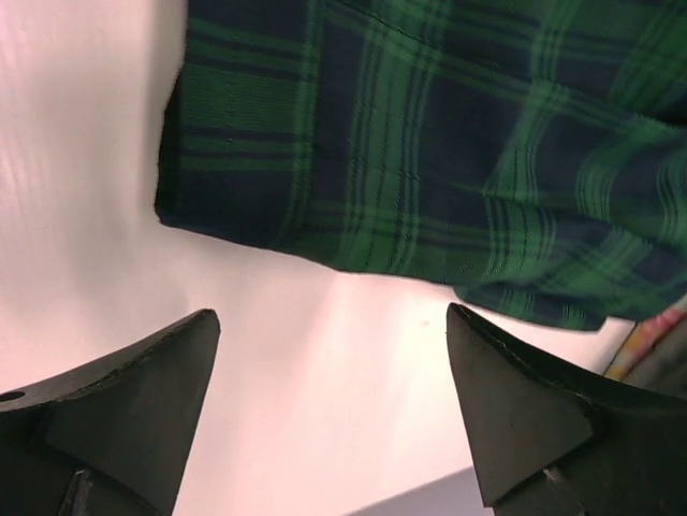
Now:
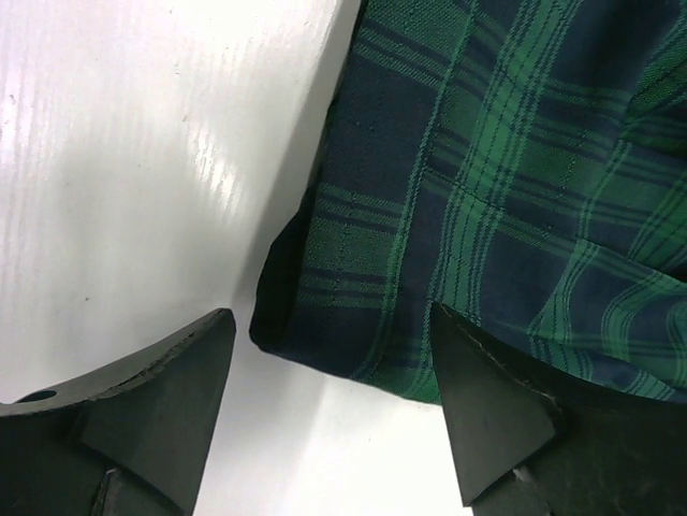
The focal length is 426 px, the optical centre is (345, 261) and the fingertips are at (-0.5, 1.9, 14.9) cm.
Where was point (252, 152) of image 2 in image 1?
out of view
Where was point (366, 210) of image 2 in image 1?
[254, 51]
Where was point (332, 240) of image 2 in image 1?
[214, 91]
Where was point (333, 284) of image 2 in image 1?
[225, 144]
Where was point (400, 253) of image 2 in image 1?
[310, 104]
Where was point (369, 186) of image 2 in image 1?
[254, 20]
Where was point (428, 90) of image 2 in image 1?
out of view
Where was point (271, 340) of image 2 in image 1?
[169, 212]
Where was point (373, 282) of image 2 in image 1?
[277, 140]
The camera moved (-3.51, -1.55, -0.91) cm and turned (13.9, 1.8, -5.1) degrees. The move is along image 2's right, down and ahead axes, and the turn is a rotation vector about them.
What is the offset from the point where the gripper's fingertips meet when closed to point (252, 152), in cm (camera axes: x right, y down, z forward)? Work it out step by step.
Match in image 1: out of view, so can't triangulate
Depth by eye ≈ 14.5 cm
Right of the camera = (x - centre x) × depth / focal length = (252 - 345) × 14.5 / 426 = -3.2 cm
Down from the camera = (y - centre y) × depth / focal length = (152 - 261) × 14.5 / 426 = -3.7 cm
From the fingertips = (right, down, depth) - fingertips = (-3.2, -3.7, 14.5) - (-0.5, 1.9, 14.9) = (-2.7, -5.6, -0.4) cm
Between the fingers? no
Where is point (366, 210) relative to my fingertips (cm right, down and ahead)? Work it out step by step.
Match in image 1: (254, 51)
Lens distortion: small
Without the rotation = (254, 51) rotated by (-13.9, -1.8, 5.1) degrees = (261, 160)
Shift in x = 261 - 366 = -105 px
Pixels from centre = 261 - 345 = -84 px
Depth = (focal length × move right - pixels from centre × move ahead) / shift = (426 × (-3.51) - (-84) × (-0.91)) / (-105) = (-1495.26 - 76.44) / (-105) = -1571.7 / (-105) = 15.0 cm
Right of the camera = (x - centre x) × depth / focal length = (366 - 345) × 15.0 / 426 = 0.7 cm
Down from the camera = (y - centre y) × depth / focal length = (210 - 261) × 15.0 / 426 = -1.8 cm
From the fingertips = (right, down, depth) - fingertips = (0.7, -1.8, 15.0) - (-0.5, 1.9, 14.9) = (1.2, -3.7, 0.1) cm
Between the fingers? no
